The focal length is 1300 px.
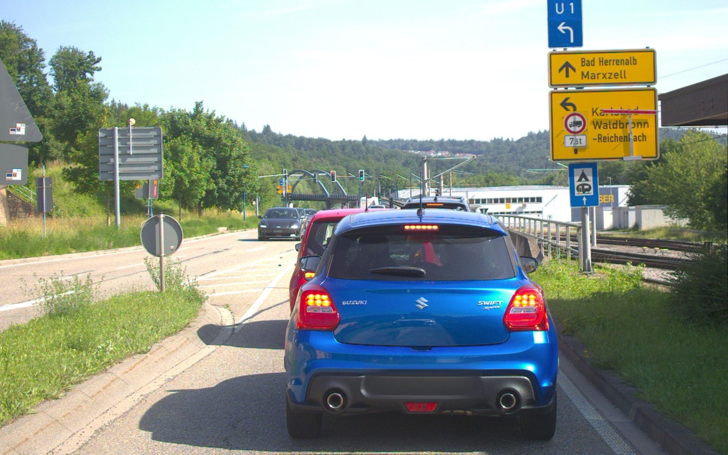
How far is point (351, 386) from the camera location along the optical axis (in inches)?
310

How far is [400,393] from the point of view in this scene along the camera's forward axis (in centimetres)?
786

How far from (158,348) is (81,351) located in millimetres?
957

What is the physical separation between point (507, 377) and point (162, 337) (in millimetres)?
6118

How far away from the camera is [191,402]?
33.3 feet

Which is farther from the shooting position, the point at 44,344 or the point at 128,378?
the point at 44,344

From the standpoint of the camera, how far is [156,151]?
63281 millimetres

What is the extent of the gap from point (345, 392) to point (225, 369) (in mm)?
4476

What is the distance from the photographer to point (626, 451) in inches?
319

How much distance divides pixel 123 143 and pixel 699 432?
187ft

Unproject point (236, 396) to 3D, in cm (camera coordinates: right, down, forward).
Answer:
(-100, 138, 1039)

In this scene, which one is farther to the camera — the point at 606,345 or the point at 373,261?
the point at 606,345

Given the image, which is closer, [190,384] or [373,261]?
[373,261]

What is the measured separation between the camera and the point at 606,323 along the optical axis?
1376 cm

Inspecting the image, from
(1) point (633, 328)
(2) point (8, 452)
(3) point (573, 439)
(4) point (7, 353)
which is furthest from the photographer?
(1) point (633, 328)

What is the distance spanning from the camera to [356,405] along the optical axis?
8.10 m

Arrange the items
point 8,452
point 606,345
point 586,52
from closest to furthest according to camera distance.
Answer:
point 8,452, point 606,345, point 586,52

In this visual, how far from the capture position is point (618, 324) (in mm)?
13713

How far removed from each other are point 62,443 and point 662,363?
4995 millimetres

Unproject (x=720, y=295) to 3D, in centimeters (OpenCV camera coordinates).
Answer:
(373, 75, 1352)

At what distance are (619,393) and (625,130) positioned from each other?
1208cm

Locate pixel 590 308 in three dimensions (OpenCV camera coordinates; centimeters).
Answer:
(293, 108, 1664)

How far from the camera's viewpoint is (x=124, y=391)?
1020cm
